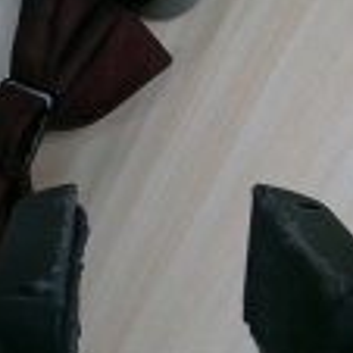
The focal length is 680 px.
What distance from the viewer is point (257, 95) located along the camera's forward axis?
0.824 ft

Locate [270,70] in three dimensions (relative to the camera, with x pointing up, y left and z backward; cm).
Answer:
(3.8, -3.3, -25.3)

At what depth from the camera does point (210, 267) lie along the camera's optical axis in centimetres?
24.0

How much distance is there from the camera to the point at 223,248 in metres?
0.241

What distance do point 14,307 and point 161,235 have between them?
0.544ft

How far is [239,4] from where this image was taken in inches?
10.08

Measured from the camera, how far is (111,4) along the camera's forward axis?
0.240m

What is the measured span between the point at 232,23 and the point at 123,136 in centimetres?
5.8

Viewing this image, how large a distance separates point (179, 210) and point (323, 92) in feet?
0.223

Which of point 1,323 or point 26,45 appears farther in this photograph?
point 26,45

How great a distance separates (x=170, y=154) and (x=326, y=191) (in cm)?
5.7

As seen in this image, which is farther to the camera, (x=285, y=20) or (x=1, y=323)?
(x=285, y=20)

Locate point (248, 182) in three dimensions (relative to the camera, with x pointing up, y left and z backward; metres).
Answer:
(-0.002, -0.025, -0.246)

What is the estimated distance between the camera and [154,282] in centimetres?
23.7

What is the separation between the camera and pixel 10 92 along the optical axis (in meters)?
0.240

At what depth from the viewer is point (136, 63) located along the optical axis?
243mm
